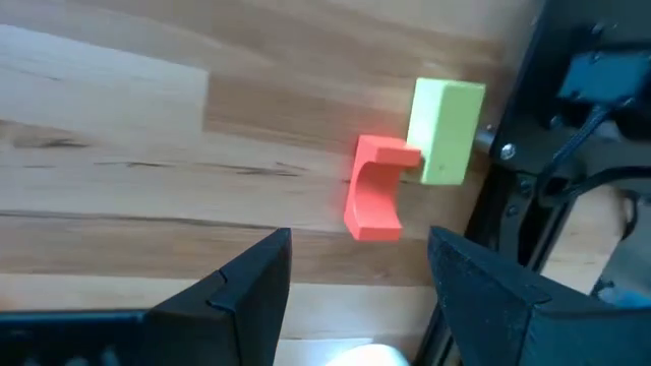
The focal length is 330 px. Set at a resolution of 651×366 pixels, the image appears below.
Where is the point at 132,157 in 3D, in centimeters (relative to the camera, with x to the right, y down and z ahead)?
(-11.0, -1.5, 18.2)

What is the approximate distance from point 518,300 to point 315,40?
0.167m

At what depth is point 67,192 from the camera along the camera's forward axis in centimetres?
17.9

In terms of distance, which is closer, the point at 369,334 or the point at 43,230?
the point at 43,230

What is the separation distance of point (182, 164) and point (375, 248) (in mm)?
147

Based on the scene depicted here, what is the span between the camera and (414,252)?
0.262 metres

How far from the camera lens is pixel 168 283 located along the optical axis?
8.44 inches

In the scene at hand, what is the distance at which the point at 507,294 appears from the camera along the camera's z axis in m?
0.065

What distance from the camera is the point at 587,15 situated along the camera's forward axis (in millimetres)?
196

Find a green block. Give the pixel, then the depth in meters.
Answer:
(446,132), 0.195 meters

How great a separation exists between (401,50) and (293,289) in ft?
0.588

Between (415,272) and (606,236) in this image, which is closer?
(415,272)

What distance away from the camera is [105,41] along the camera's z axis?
15.9cm

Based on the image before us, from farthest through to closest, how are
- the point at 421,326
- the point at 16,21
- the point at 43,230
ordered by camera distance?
the point at 421,326
the point at 43,230
the point at 16,21

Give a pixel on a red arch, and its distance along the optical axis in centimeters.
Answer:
[375, 187], 21.6 centimeters

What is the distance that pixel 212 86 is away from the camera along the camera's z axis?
180 mm

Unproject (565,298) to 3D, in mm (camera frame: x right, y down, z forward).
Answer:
(44, 21, 61)

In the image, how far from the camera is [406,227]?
0.251m

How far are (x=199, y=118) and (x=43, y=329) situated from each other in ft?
0.533
